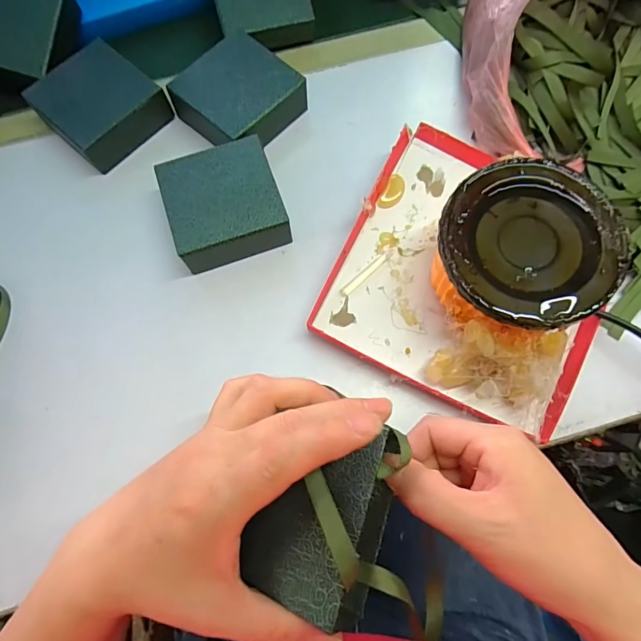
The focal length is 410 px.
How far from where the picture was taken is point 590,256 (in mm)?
264

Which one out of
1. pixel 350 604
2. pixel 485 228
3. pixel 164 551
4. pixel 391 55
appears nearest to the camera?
pixel 164 551

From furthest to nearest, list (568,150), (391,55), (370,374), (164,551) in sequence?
(391,55), (568,150), (370,374), (164,551)

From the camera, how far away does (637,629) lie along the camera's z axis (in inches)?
6.70

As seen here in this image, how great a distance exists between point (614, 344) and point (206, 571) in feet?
1.088

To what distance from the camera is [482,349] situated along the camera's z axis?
271 millimetres

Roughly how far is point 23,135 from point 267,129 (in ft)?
0.804

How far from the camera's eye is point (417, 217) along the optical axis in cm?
34.8

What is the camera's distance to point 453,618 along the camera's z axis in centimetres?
36.8

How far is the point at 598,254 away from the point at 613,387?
0.120 meters

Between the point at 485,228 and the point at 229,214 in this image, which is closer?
the point at 485,228

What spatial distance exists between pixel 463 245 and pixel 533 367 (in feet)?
0.308

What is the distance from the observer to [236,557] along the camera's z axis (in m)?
0.183

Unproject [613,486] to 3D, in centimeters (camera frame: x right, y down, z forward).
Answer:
(54.0, 30.6, 75.3)

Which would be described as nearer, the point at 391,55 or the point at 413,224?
the point at 413,224

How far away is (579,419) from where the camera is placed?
31.0 centimetres

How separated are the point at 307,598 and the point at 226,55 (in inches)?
16.71

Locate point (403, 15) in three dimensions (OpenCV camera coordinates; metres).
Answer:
(0.090, -0.328, 0.440)

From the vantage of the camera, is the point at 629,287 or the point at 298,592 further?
the point at 629,287

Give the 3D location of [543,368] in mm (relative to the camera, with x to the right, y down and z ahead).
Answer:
(150, 33, 275)

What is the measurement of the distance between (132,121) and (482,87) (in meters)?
0.315

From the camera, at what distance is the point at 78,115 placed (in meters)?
0.366

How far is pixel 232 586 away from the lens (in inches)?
7.23
